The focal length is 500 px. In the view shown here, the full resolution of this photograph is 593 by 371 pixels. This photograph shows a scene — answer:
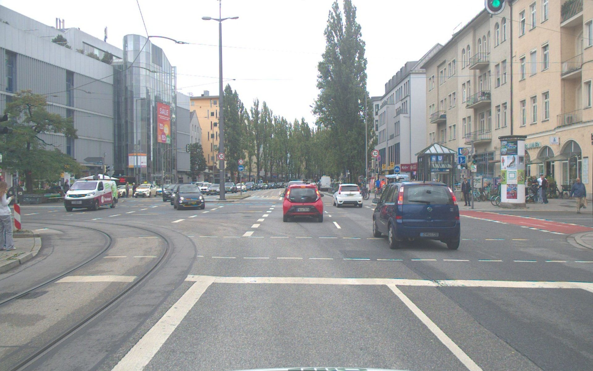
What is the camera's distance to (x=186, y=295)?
670cm

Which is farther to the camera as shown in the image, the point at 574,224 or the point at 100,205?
the point at 100,205

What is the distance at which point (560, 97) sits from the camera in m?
38.2

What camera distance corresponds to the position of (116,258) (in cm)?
1026

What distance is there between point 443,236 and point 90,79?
78.1 m

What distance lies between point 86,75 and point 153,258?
75.7 metres

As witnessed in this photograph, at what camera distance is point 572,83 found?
38.0 m

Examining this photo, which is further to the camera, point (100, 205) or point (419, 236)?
point (100, 205)

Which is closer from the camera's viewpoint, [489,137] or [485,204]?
[485,204]

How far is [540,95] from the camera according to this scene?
4129 cm

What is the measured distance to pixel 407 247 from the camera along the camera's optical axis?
12.6 m

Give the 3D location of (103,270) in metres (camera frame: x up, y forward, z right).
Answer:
(-1.47, 8.70, -3.45)

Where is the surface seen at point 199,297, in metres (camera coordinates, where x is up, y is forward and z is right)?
(-1.47, 6.69, -1.36)

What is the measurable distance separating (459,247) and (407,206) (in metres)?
1.54

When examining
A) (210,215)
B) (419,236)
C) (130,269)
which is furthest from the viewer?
(210,215)

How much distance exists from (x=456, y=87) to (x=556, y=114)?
78.7 feet

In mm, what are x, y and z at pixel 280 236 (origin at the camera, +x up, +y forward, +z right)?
(-1485, 14426, -610)

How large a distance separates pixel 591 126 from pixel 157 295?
34.4 metres

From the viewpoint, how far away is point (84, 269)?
8893 mm

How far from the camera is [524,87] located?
44.1 meters

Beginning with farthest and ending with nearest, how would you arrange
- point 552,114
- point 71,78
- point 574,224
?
point 71,78, point 552,114, point 574,224

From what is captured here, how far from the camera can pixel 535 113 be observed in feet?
139

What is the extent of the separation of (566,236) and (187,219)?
48.9ft
